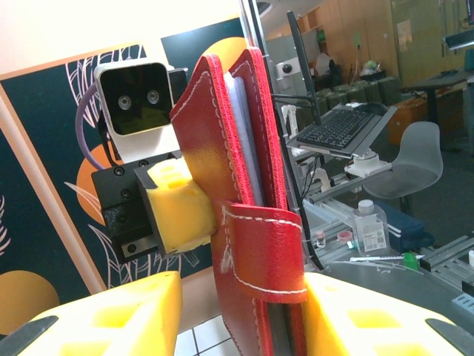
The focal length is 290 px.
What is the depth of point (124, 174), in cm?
19.3
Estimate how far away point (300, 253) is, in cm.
8.1
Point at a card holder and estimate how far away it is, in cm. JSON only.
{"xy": [255, 242], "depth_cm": 7.9}
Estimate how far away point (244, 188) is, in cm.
8.4
